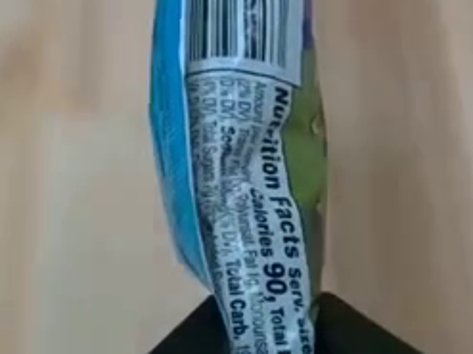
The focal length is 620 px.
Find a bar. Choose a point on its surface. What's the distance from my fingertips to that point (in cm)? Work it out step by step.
Where the fingertips would meet: pixel (277, 324), depth ≈ 11.0 cm
Bar: pixel (244, 96), depth ≈ 8.9 cm
Forward = object depth - fingertip depth = 8.9 - 11.0 = -2.1 cm
Right of the fingertips ≈ -0.7 cm
Down from the fingertips ≈ -3.6 cm
Straight-line distance = √(forward² + right² + down²) = √((-2.1)² + (-0.7)² + (-3.6)²) = 4.2 cm
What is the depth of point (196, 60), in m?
0.091
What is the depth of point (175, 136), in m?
0.093
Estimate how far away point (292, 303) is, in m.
0.088
